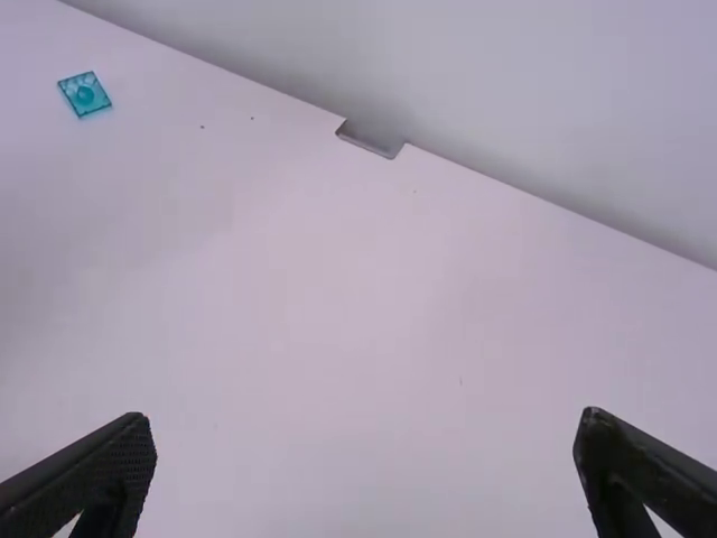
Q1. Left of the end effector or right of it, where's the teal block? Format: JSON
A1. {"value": "left"}

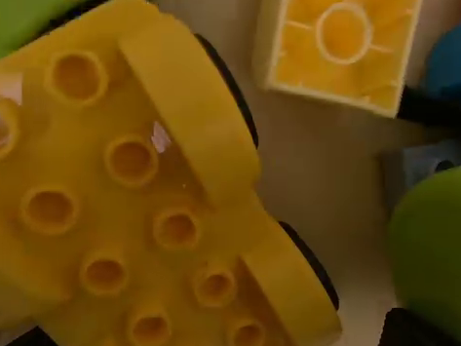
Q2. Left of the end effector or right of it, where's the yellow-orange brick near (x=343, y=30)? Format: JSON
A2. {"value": "right"}

